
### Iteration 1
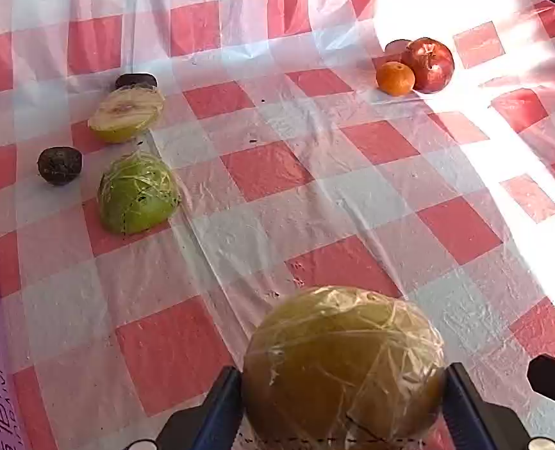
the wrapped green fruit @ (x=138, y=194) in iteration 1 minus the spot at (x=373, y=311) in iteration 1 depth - 5.5 in

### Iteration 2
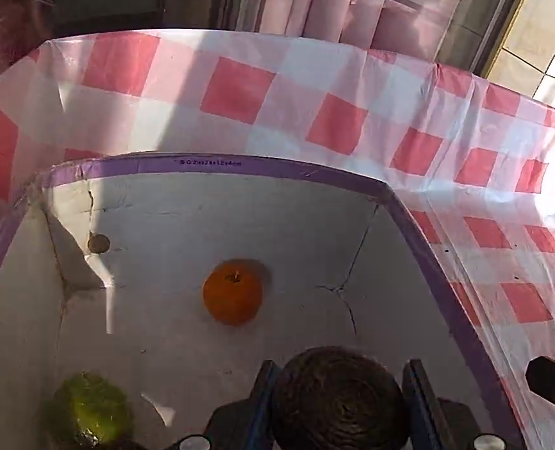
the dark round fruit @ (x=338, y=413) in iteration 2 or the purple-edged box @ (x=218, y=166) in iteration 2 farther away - The purple-edged box
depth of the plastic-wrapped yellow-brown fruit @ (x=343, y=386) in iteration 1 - 3.5 in
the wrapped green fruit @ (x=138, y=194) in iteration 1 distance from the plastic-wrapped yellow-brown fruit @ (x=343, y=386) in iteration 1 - 7.7 in
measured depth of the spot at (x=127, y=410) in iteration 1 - 7.1 in
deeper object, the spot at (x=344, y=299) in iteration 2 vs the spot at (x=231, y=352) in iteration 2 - The spot at (x=344, y=299) in iteration 2
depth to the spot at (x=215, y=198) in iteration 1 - 11.0 in
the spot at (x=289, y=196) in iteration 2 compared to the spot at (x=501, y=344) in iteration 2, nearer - The spot at (x=289, y=196) in iteration 2
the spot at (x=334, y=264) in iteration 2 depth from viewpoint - 12.3 in
